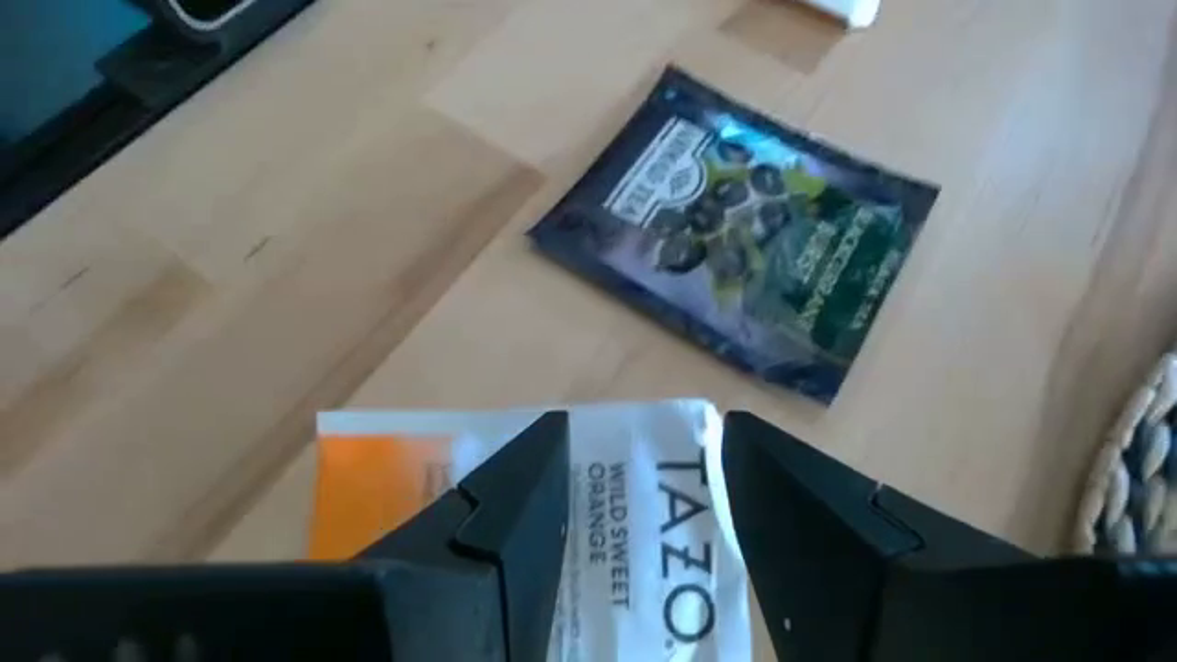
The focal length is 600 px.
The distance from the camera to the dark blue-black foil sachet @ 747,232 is 14.0 centimeters.
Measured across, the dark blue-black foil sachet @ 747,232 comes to 7.5 centimeters.
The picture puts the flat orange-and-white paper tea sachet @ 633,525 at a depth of 11.1 centimeters.
